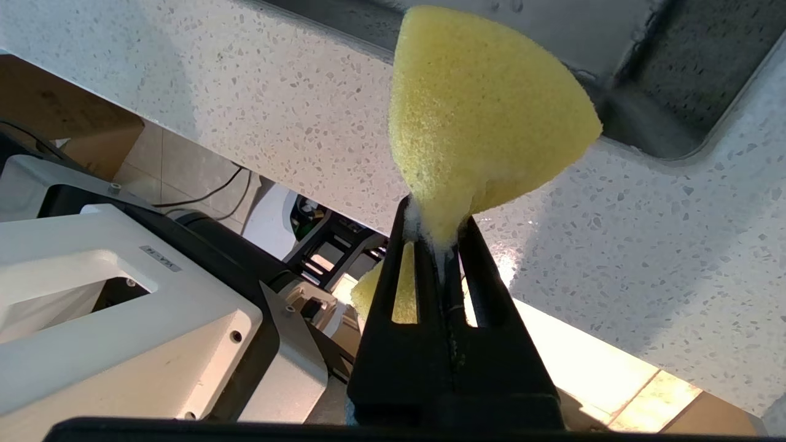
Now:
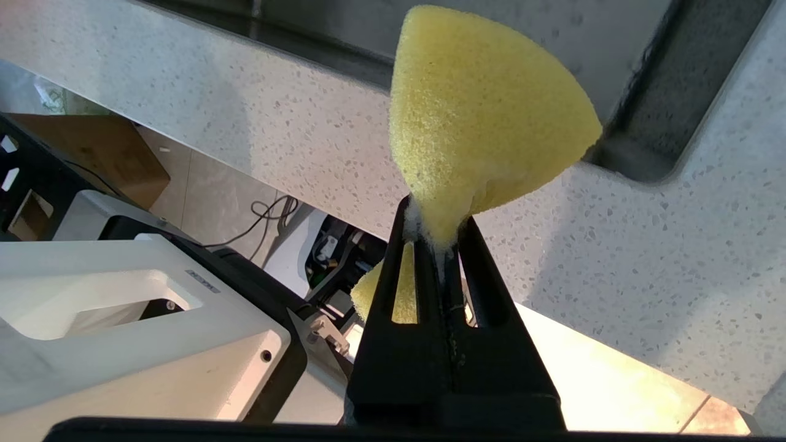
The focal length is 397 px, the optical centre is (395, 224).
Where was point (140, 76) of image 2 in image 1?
[51, 17]
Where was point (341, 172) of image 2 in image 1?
[302, 142]
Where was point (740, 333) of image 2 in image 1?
[759, 335]
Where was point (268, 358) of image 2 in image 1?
[238, 339]
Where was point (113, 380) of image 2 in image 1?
[37, 403]
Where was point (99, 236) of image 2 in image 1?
[40, 209]
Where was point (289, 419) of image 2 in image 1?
[265, 400]
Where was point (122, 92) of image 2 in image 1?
[33, 38]
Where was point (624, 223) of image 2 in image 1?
[636, 210]
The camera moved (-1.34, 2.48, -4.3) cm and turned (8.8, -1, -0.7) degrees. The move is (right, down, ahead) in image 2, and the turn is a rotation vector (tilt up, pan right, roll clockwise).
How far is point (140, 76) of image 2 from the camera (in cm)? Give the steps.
In image 1: (51, 17)
Lens distortion: small
Corrected for the turn = (51, 17) rotated by (-8.8, 1, 0.7) degrees = (86, 88)
Parallax in x = 86 − 140 = -54 px
Pixels from centre = 86 − 395 = -309 px
Depth = (focal length × move right − pixels from centre × move ahead) / parallax = (397 × (-1.34) − (-309) × (-4.3)) / (-54) = (-531.98 − 1328.7) / (-54) = -1860.68 / (-54) = 34.5 cm
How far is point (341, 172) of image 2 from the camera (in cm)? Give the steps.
In image 1: (302, 142)
Lens distortion: small
Corrected for the turn = (302, 142) rotated by (-8.8, 1, 0.7) degrees = (312, 203)
Parallax in y = 203 − 172 = 31 px
Pixels from centre = 203 − 224 = -21 px
Depth = (focal length × move down − pixels from centre × move ahead) / parallax = (397 × 2.48 − (-21) × (-4.3)) / 31 = (984.56 − 90.3) / 31 = 894.26 / 31 = 28.8 cm
